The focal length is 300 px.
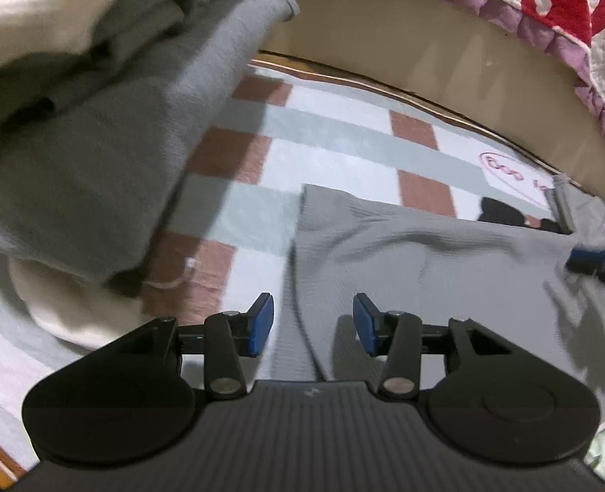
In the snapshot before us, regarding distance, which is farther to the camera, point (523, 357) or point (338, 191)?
point (338, 191)

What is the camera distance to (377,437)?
4.8 cm

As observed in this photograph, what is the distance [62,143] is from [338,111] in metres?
0.328

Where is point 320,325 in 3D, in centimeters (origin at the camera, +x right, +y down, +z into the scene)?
(1.2, 5.1, 19.1)

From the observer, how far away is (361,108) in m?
0.371

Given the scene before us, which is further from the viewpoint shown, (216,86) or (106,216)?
(216,86)

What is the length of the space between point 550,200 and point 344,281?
43.9 centimetres

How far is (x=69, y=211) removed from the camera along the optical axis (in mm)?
99

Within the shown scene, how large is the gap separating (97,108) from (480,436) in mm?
165

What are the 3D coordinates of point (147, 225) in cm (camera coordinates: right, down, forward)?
(-7.7, -1.0, 13.5)

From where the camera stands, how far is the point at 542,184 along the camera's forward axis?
40.4cm

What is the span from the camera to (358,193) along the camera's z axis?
28.0 centimetres

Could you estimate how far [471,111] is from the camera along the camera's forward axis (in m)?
0.401

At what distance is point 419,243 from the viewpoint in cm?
22.3

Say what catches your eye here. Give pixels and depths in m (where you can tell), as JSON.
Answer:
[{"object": "grey ribbed garment", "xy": [425, 256]}, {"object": "checked blanket", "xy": [346, 144], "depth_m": 0.318}]

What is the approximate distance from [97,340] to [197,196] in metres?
0.145

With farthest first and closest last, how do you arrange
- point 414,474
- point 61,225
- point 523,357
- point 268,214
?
1. point 268,214
2. point 61,225
3. point 523,357
4. point 414,474

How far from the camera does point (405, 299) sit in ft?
0.645
